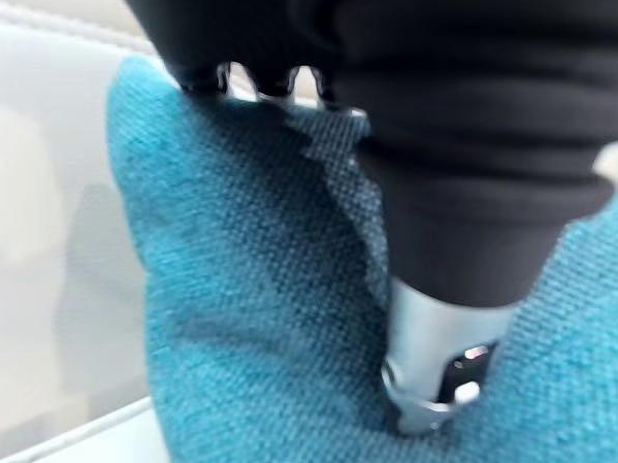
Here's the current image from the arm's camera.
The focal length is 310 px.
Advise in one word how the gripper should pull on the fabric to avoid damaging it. Gently
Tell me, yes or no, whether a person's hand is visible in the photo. No, none is visible.
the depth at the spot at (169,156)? 3.9 in
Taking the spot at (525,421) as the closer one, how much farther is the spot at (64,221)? 2.4 in
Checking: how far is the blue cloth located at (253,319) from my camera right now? 3.5 in
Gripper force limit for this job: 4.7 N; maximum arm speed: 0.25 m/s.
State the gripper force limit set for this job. The gripper force limit is 4.7 N.
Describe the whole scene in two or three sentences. A piece of teal-blue woven fabric fills much of the view, with pale, smooth surfaces to its left. A black ribbed part with a silver metal tip reaches down in front of the fabric, and a black part with short prongs sits along the top edge. The picture is somewhat blurry.
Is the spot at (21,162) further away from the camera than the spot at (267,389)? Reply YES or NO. YES
